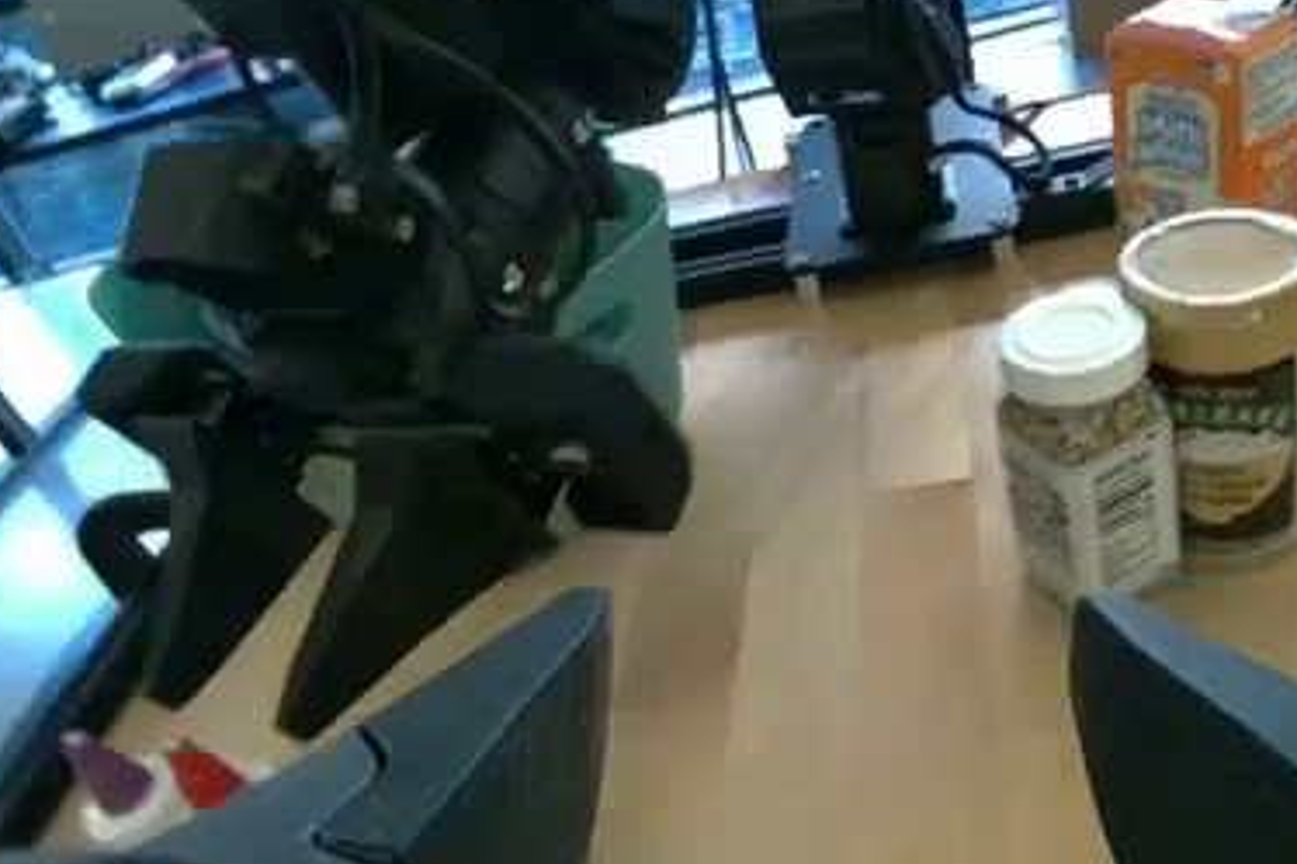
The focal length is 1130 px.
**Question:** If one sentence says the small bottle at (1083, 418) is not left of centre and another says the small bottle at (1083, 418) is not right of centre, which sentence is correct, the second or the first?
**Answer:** the first

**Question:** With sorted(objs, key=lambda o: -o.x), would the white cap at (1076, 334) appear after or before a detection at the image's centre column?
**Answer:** before

